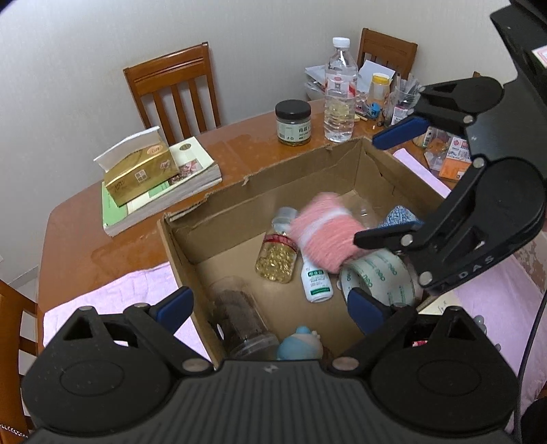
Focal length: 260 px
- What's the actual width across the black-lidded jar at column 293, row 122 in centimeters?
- 6.8 cm.
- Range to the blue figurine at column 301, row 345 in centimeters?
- 22.7 cm.
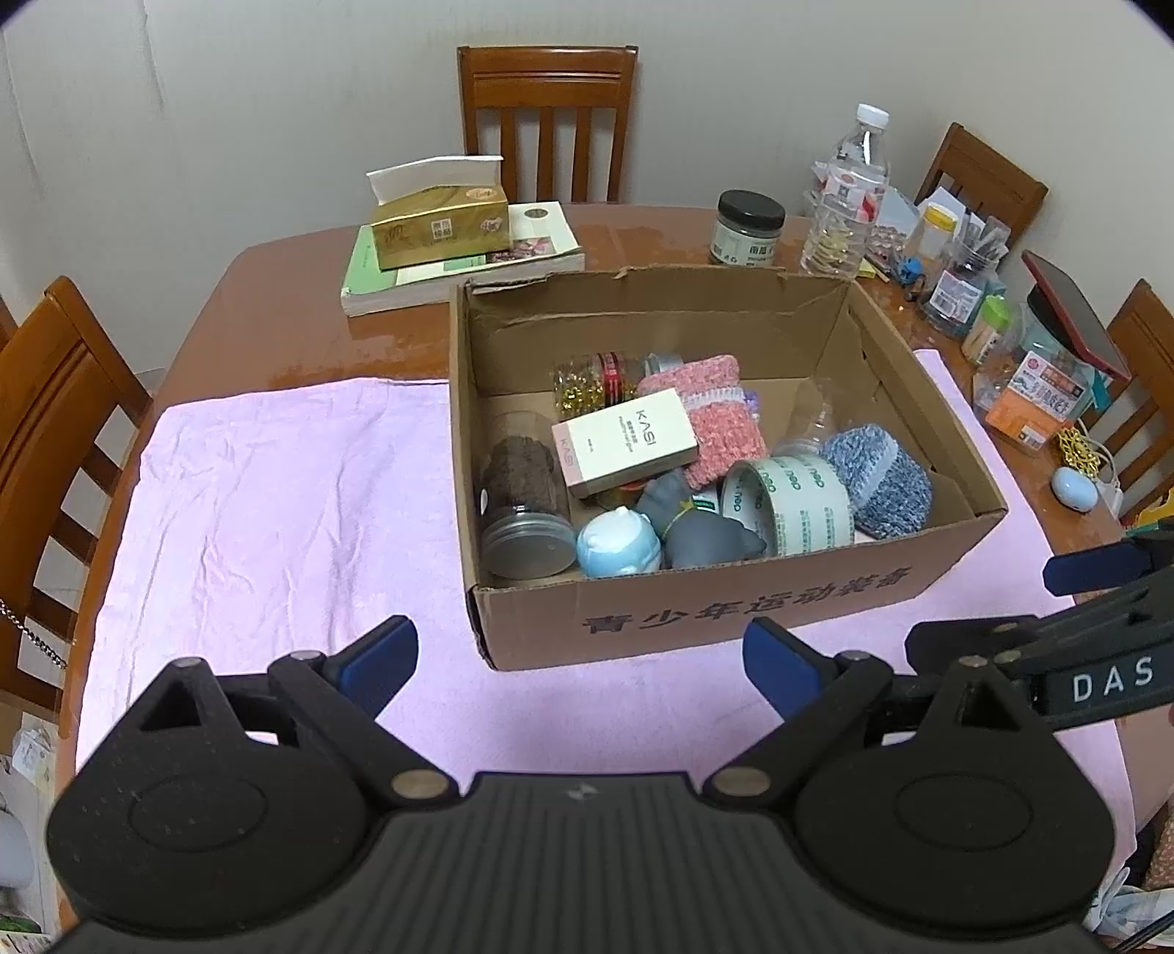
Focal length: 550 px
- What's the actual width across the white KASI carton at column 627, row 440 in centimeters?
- 4.5 cm.
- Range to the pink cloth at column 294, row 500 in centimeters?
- 34.0 cm.
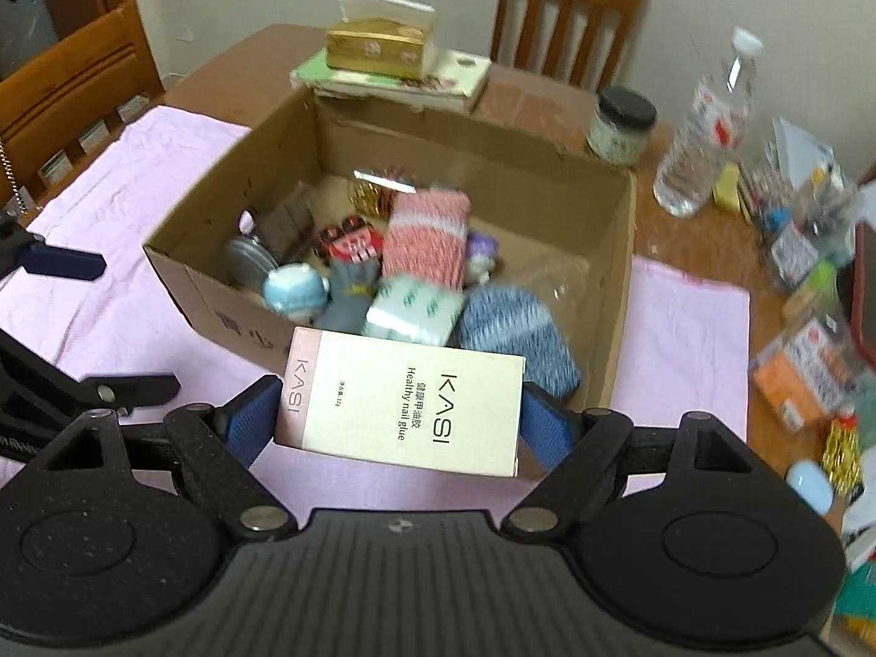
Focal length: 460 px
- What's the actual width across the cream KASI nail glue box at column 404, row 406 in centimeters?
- 3.4 cm.
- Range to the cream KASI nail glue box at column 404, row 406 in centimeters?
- 12.1 cm.
